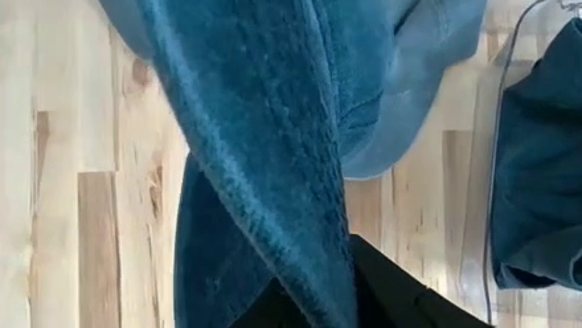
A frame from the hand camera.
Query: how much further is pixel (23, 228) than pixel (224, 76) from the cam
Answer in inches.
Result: It's 14.2 in deeper.
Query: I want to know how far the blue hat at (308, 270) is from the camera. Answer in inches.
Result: 2.8 in.
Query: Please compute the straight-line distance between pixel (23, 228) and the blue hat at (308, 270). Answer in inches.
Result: 18.0 in or so.
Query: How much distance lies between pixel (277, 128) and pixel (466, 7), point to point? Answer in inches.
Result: About 12.3 in, straight-line.
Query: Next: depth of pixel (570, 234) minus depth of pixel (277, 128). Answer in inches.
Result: 7.2 in farther.
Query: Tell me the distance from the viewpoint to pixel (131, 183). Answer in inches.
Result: The camera is 16.6 in from pixel (131, 183).
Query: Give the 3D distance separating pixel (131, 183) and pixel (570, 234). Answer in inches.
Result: Roughly 14.5 in.
